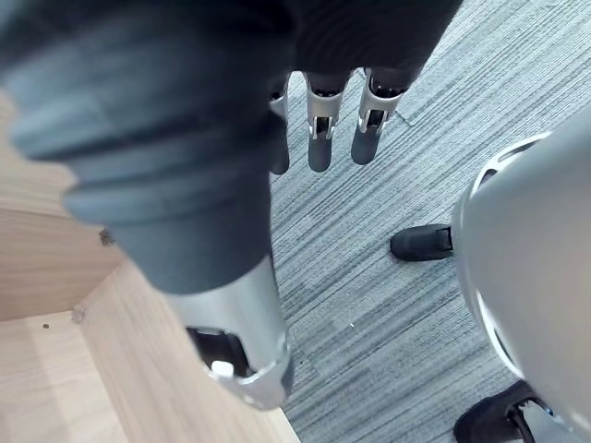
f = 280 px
Straight-line distance, pixel (477, 119) to pixel (479, 294), in mm? A rough figure will do. Digits only.
504
How far from the camera would you say pixel (240, 185) is, in mm? A rough figure will do. Digits only.
54
Could you work out the distance between pixel (240, 185) and pixel (408, 242), in mm? A rough figure will do. Digits only.
551
How far into the scene is pixel (224, 364), counting from the camera, in mm? A rough figure will do. Digits only.
69
What's the distance from my viewpoint to pixel (322, 152), in mm? A rough figure will do. Digits only.
186
Please compare pixel (542, 226) and pixel (477, 119) and say which is nearer to the camera.
pixel (542, 226)
Which is the far one, pixel (408, 242) or pixel (479, 294)?
pixel (408, 242)
